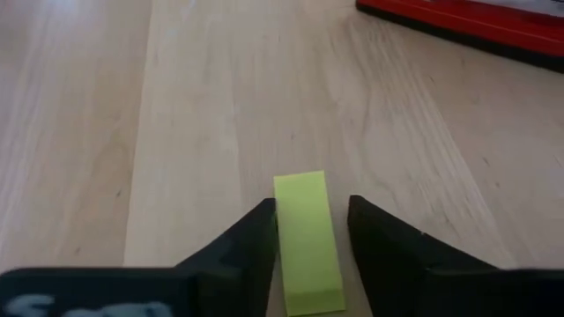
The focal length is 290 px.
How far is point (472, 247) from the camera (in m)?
0.091
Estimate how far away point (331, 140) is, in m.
0.109
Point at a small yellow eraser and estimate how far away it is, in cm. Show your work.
Position in the image: (306, 238)
Endpoints: (279, 247), (335, 240)
Span in the image = √((335 − 279)² + (247 − 240)²) = 56 px
Physical span ≈ 1.7 cm
Distance from the camera = focal length × physical span / span in the image = 290 × 1.7 / 56 = 8.8 cm
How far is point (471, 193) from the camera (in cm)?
9.9
